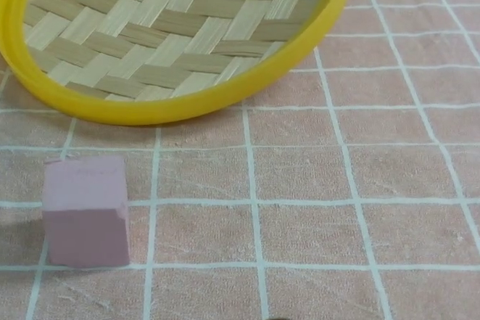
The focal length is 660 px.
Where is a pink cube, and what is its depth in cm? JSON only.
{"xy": [86, 223], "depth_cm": 27.2}
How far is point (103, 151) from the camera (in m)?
0.35
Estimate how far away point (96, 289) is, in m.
0.28
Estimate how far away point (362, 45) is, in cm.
41.9
